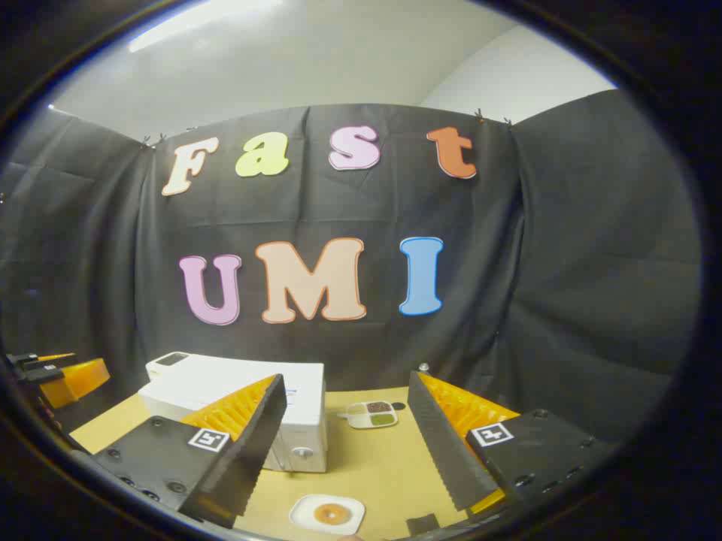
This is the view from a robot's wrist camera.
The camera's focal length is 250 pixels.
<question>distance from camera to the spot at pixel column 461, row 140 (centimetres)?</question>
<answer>The spot at pixel column 461, row 140 sits about 82.3 centimetres away.</answer>
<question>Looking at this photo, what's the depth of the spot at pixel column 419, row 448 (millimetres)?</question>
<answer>Its depth is about 461 millimetres.</answer>
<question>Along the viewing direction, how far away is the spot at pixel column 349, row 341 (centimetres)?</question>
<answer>Maybe 79.4 centimetres.</answer>
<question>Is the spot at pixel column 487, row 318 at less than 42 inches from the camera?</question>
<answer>Yes</answer>
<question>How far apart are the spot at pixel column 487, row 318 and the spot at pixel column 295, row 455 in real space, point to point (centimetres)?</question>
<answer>Close to 82.2 centimetres.</answer>
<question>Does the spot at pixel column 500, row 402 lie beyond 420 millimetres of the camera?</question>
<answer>Yes</answer>
